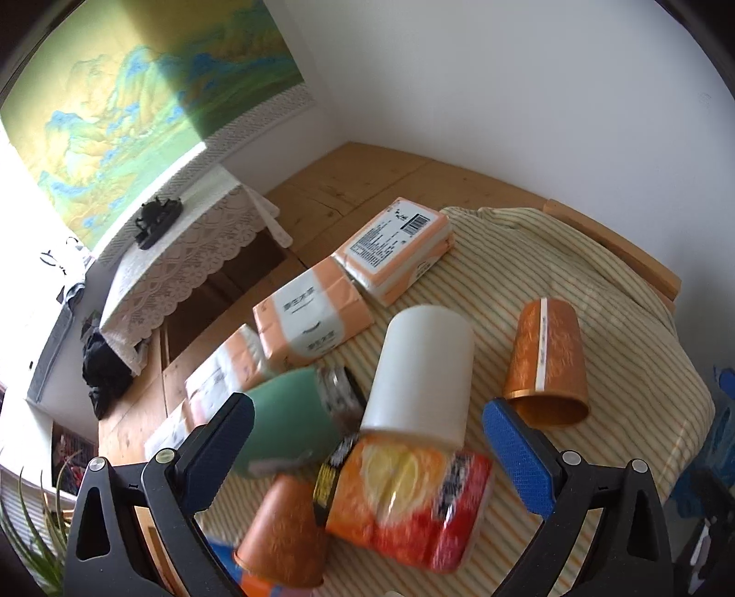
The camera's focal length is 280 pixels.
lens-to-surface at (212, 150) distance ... 109 cm
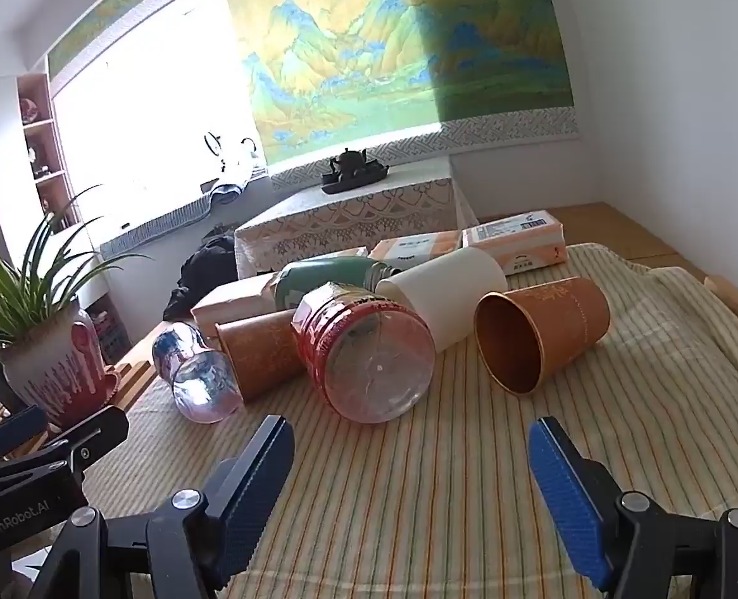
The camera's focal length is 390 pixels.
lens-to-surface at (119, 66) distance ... 193 cm
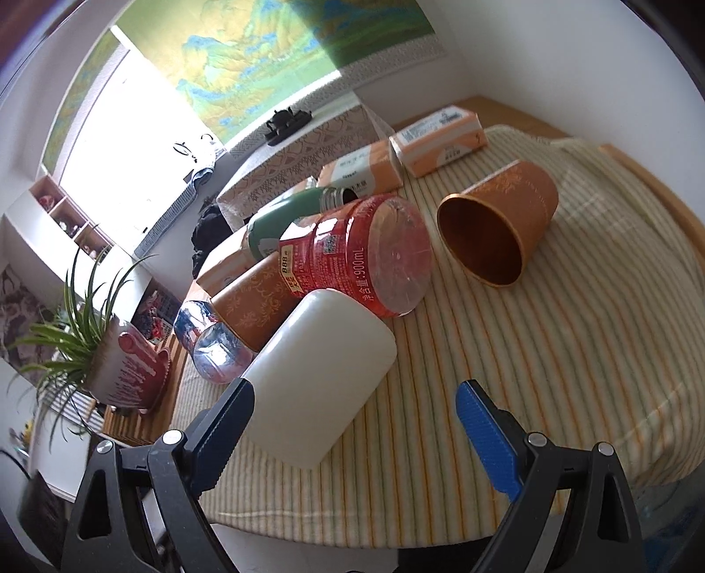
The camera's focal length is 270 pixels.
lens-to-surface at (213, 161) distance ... 144 cm
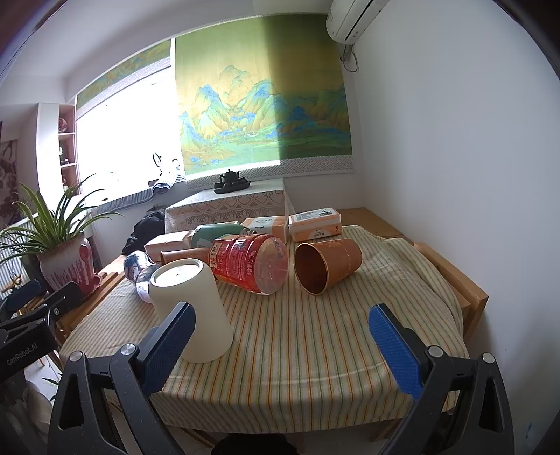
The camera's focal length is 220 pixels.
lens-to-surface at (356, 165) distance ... 171 cm
